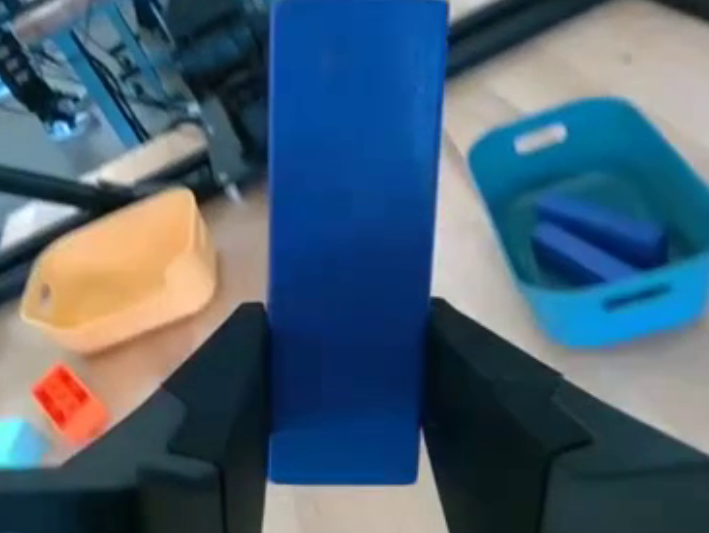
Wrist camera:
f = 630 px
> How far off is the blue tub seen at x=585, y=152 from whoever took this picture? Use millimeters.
413
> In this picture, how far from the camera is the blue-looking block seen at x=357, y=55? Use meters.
0.086
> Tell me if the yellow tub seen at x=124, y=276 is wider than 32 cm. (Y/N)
N.
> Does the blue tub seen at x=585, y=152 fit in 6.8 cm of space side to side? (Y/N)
N.
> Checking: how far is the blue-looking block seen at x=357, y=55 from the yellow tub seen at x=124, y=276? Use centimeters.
49.2
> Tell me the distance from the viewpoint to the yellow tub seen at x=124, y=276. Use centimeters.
54.9
